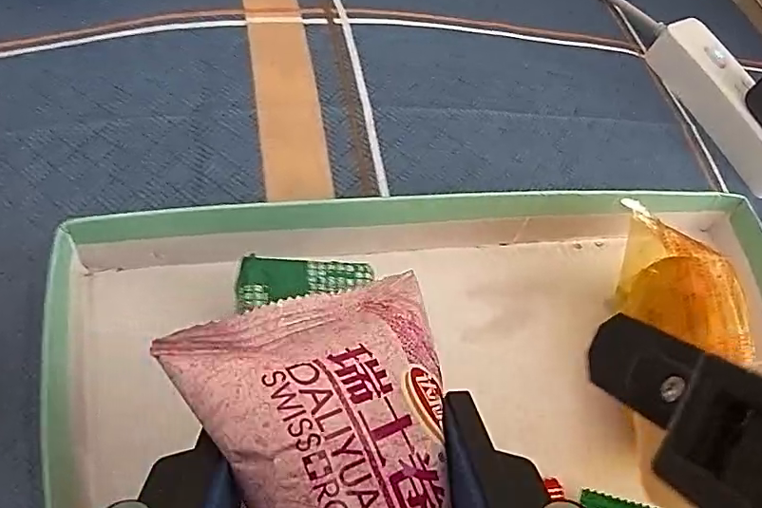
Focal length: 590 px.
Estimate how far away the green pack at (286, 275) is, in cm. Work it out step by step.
Real size ≈ 3.4 cm
Edges: (235, 286), (348, 262)
Size in the image = √((348 - 235)² + (286 - 262)²) = 116 px
Depth = focal length · real size / size in the image = 590 · 3.4 / 116 = 17.3 cm
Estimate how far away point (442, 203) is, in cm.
19.6
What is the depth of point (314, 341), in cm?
10.4
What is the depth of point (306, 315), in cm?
10.9
